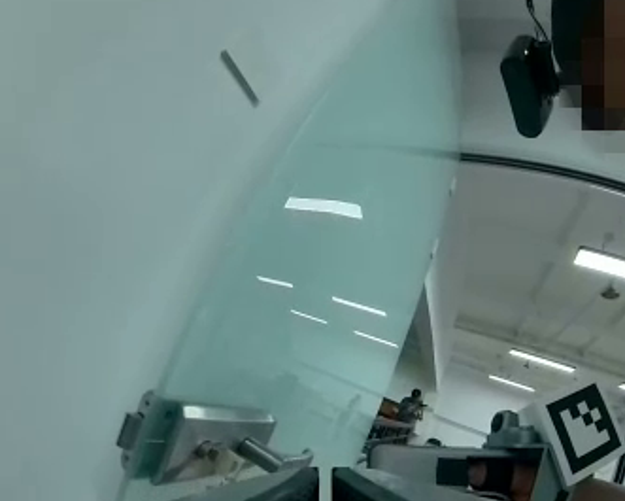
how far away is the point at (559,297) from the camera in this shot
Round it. 352cm
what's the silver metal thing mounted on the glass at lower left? It's a door lock with a lever handle.
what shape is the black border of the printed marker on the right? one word Square
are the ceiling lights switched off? No, they're on.
